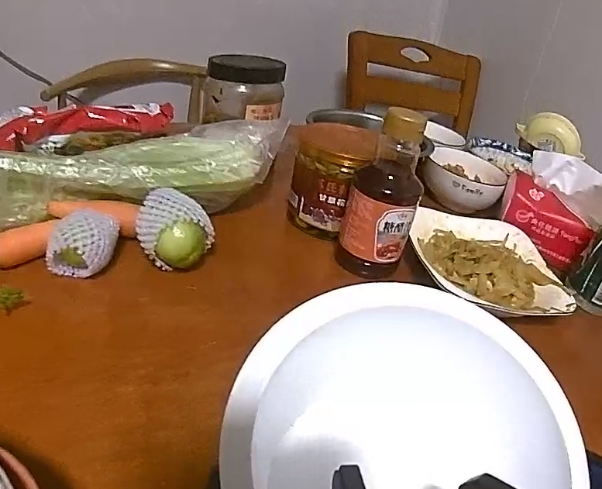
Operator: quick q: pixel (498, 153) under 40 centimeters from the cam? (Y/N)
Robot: N
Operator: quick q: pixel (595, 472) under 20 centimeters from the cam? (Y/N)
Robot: Y
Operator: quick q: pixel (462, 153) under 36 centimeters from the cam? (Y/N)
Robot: N
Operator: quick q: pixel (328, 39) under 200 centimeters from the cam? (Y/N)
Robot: Y
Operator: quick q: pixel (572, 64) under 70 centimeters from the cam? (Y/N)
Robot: N
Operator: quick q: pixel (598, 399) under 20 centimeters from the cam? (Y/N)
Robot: N
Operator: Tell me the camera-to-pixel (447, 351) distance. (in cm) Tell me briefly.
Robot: In camera coordinates, pixel (447, 351) has a depth of 14.7 centimeters.
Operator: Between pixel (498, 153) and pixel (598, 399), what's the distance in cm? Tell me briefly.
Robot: As the crow flies, pixel (498, 153) to pixel (598, 399) is 48.4 centimeters.
